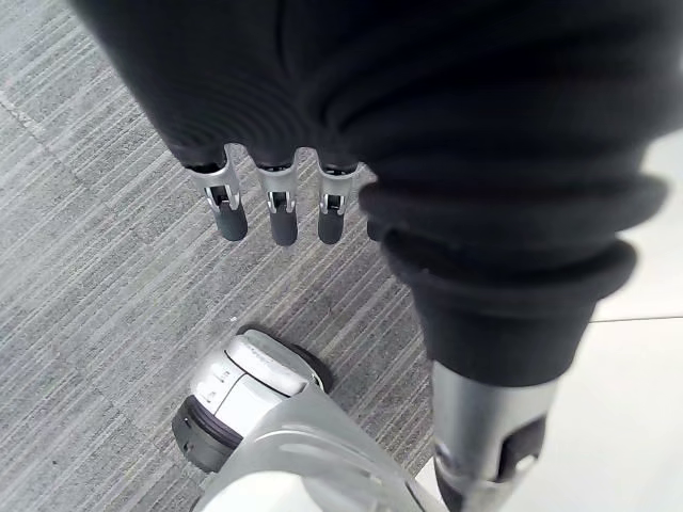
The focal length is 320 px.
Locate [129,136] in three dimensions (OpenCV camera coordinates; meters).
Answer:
(-0.379, -0.223, 0.556)

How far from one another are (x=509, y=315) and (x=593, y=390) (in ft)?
1.42

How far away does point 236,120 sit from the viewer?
7.1 cm

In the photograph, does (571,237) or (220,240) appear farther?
(220,240)

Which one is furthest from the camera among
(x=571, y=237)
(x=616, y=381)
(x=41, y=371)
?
(x=41, y=371)

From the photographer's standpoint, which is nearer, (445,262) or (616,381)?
(445,262)

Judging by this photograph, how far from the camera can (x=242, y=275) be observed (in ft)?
1.80

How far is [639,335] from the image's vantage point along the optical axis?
390 mm

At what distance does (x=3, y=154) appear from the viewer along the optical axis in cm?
52.8

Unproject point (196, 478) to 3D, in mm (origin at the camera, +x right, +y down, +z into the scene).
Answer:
(-241, 336, 509)

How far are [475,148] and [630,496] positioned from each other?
384 mm

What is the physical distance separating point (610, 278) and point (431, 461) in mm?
569

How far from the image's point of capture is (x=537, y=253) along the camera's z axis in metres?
0.06

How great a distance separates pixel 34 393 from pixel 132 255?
25.5cm

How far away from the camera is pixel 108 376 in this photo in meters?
0.52

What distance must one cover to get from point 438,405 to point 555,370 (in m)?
0.04

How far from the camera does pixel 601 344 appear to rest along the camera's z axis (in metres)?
0.43

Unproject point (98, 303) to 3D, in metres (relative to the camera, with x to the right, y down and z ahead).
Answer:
(-0.409, 0.062, 0.526)

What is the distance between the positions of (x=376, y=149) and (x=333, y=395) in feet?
1.76

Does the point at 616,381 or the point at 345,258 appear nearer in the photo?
the point at 616,381

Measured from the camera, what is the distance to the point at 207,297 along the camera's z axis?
54.2 centimetres

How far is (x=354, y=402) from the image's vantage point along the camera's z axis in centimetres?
54.5

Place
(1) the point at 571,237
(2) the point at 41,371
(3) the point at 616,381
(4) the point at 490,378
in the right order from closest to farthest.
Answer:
1. (1) the point at 571,237
2. (4) the point at 490,378
3. (3) the point at 616,381
4. (2) the point at 41,371
